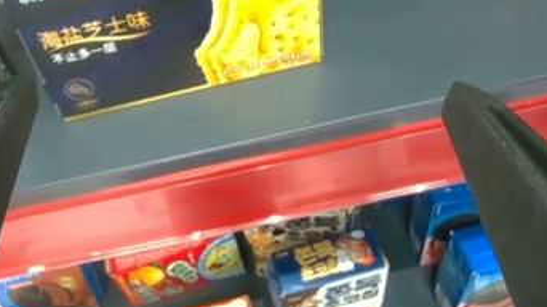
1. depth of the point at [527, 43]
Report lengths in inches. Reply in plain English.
The z-distance from the camera to the point at [527, 43] is 12.6 in.
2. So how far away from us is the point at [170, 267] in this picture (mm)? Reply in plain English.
The distance between the lens and the point at [170, 267] is 630 mm.
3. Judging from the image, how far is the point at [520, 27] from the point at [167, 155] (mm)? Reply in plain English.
From the point at [520, 27] to the point at [167, 155] it is 222 mm.
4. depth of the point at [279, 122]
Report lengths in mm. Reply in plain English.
The range from the camera to the point at [279, 122] is 295 mm.
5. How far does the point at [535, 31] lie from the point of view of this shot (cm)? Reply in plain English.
The depth of the point at [535, 31] is 32.6 cm.
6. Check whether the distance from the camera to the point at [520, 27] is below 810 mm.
Yes
